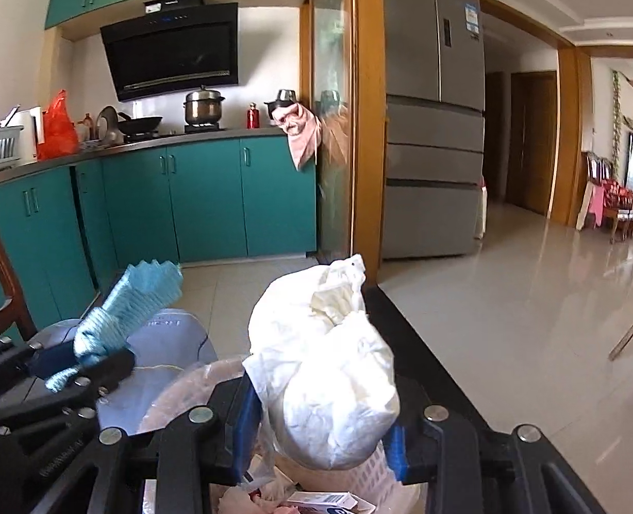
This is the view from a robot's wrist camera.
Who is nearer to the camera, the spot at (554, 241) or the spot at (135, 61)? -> The spot at (135, 61).
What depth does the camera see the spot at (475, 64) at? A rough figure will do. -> 1.5 m.
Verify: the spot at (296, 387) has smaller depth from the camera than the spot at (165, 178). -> Yes.
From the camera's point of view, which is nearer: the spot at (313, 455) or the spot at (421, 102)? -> The spot at (313, 455).
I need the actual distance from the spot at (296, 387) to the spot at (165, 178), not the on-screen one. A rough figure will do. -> 1.8 m.
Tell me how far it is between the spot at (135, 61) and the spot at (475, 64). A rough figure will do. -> 2.2 m.
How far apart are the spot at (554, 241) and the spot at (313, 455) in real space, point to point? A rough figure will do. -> 3.4 m.
